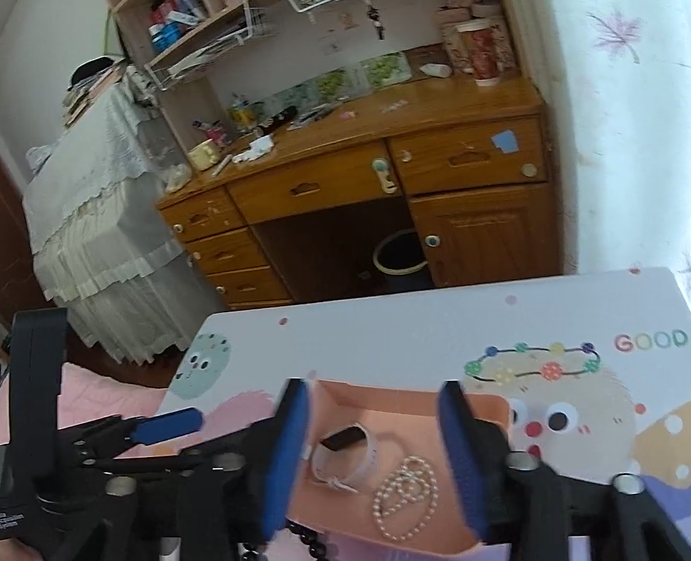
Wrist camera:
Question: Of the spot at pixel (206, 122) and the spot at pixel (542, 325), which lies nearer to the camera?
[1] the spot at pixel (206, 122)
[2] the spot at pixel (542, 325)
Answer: 2

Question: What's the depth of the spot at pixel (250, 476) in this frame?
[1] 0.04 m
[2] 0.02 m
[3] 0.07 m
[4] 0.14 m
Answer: 3

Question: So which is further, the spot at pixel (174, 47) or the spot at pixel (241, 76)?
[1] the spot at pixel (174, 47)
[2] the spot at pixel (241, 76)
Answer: 2

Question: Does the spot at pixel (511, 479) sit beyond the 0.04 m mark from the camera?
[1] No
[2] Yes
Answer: 2

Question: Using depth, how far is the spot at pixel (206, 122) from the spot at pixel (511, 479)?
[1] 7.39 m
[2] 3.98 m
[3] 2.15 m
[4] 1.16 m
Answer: 3

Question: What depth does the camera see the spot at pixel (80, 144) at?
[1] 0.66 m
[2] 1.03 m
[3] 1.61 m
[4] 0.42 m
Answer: 3

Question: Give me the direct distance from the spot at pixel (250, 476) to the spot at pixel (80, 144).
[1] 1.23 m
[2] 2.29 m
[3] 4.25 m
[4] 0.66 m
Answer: 2

